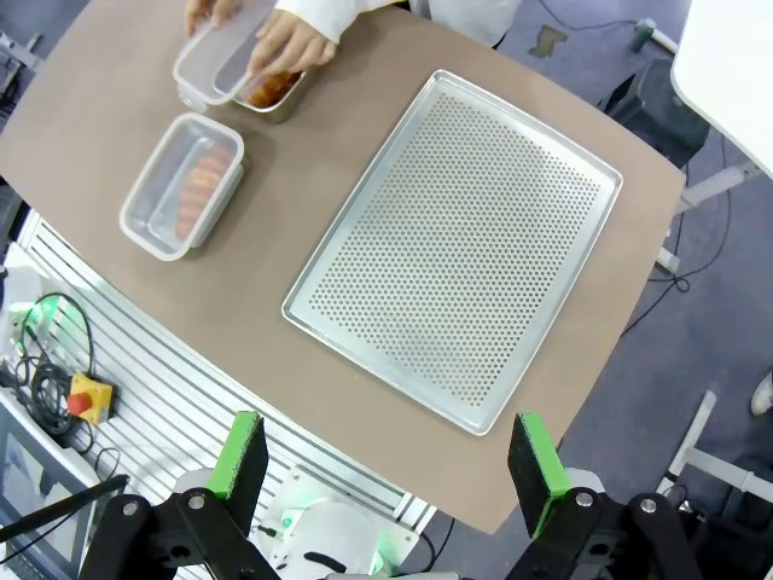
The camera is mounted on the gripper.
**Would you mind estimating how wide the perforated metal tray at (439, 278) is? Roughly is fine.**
About 31 cm, judging by the image.

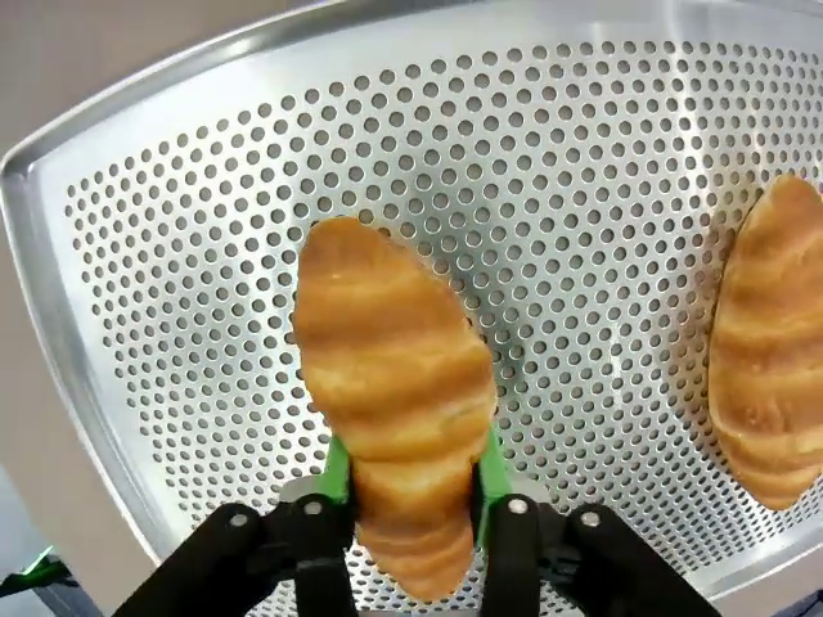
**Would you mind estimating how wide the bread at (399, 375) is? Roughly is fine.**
About 4 cm, judging by the image.

